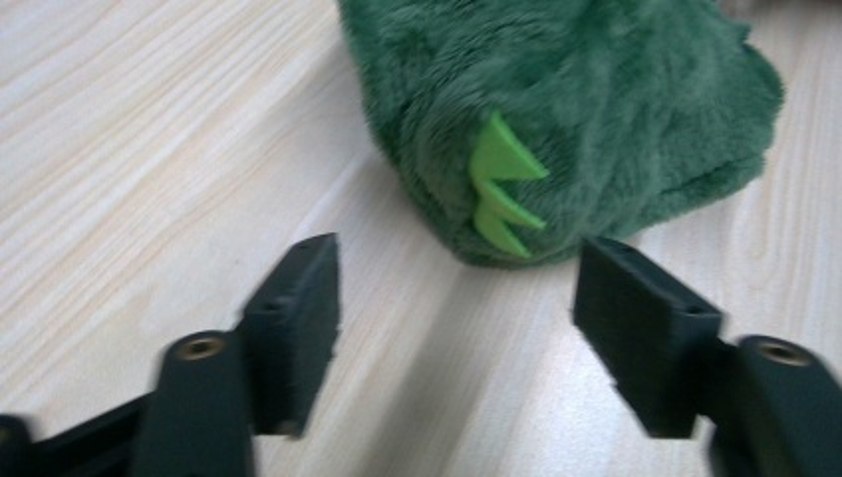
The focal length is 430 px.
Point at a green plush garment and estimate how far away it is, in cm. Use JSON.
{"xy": [570, 114], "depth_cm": 11.2}
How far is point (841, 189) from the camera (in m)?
0.19
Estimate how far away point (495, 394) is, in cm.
13.5
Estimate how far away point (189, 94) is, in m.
0.18
